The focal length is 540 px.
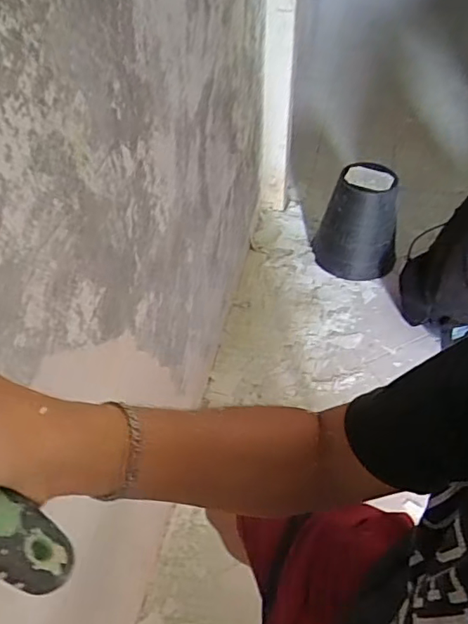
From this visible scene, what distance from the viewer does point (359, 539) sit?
0.58m

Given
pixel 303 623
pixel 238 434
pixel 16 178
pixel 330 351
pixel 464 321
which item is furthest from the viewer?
pixel 330 351

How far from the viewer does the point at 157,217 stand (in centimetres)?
79.4

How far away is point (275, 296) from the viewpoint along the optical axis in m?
1.56

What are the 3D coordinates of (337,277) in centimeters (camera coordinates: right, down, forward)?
(31.0, -10.4, 162.1)

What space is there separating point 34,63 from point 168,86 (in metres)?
0.34

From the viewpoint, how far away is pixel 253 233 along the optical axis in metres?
1.73

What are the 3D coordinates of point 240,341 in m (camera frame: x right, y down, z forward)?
(0.018, 0.080, 1.446)

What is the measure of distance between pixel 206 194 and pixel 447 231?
24.93 inches

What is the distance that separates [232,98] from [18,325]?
862mm

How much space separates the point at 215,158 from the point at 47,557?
971 millimetres

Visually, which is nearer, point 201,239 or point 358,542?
point 358,542

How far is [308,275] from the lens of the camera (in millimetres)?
1636

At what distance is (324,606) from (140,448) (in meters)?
0.37

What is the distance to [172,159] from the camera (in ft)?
2.75

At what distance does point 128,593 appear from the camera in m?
1.02

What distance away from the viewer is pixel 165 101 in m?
0.75

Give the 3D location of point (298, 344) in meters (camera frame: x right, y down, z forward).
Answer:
(0.173, 0.088, 1.453)

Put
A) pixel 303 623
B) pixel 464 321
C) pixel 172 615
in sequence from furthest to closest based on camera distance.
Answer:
pixel 464 321 > pixel 172 615 > pixel 303 623

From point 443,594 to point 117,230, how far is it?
51.1cm

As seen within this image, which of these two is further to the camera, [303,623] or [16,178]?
[303,623]

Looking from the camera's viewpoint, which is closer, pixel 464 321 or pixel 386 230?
pixel 464 321

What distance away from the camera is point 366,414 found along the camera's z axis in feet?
1.37
